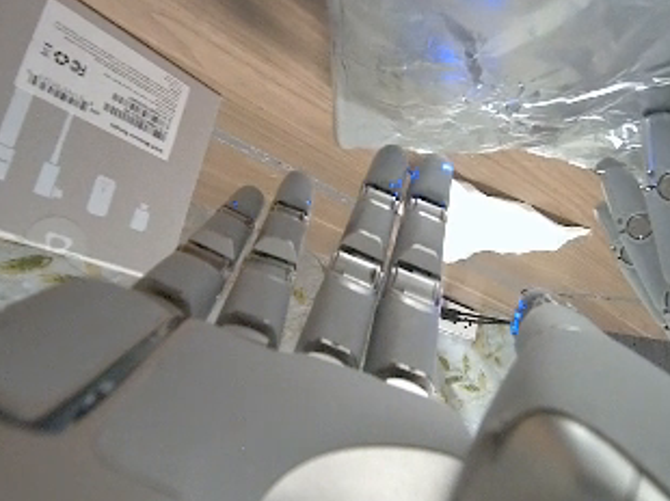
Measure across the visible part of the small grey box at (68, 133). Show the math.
True size ≈ 9.9 cm
Edges: (28, 241), (111, 23)
Size in the image = √((111 − 28)² + (241 − 23)²) = 233 px
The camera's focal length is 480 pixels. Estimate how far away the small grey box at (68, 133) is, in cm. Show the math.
Depth = focal length × true size ÷ size in the image = 480 × 9.9 ÷ 233 = 20.4 cm
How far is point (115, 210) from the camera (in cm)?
22.9
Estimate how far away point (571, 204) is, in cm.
28.8
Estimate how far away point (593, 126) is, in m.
0.192
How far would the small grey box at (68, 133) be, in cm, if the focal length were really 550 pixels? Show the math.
Depth = focal length × true size ÷ size in the image = 550 × 9.9 ÷ 233 = 23.4 cm
